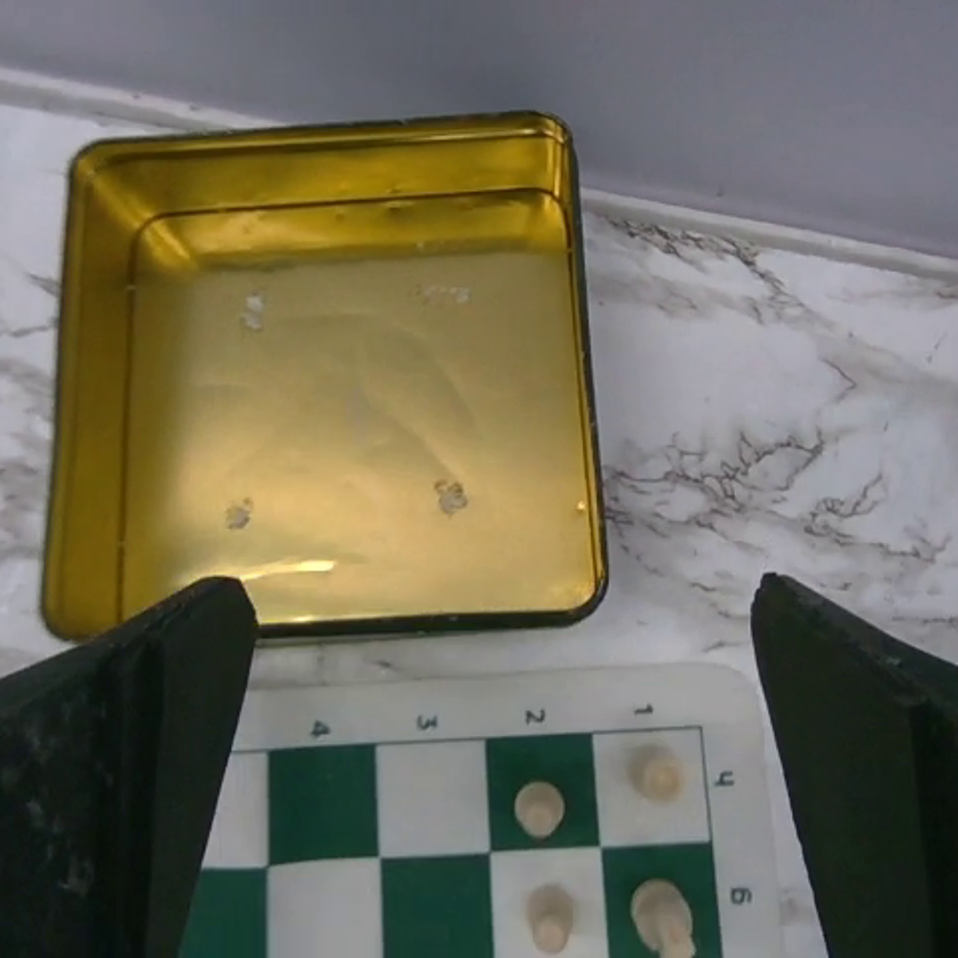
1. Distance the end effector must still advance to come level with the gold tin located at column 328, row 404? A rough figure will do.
~15 centimeters
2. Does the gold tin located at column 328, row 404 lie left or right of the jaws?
left
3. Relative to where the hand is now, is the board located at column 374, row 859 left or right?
left
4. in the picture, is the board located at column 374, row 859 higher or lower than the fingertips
lower
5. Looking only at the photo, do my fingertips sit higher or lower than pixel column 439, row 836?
higher
